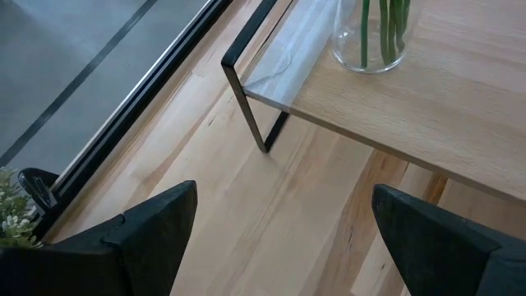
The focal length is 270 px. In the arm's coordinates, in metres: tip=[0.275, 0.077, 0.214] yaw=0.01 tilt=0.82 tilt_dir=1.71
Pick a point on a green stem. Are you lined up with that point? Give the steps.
Green stem: pixel (366, 19)
Where the gripper would land if lowered vertically: (299, 252)
Gap right in the picture ≈ 0.057 m
Gap up in the picture ≈ 0.131 m
Picture right, in the arm's axes = (cos(yaw), sin(yaw)) = (cos(0.01), sin(0.01)) = (1.000, 0.010)
Picture up, in the arm's axes = (-sin(yaw), cos(yaw)) = (-0.010, 1.000)
Move = gap right × picture right + gap up × picture up = 0.057 × (1.000, 0.010) + 0.131 × (-0.010, 1.000) = (0.056, 0.132) m
Goal = tip + move = (0.275, 0.077) + (0.056, 0.132) = (0.331, 0.209) m
Distance to move = √(0.056² + 0.132²) = 0.143 m
Lined up (within 0.02 m)? 0.143 ≥ 0.02, so no
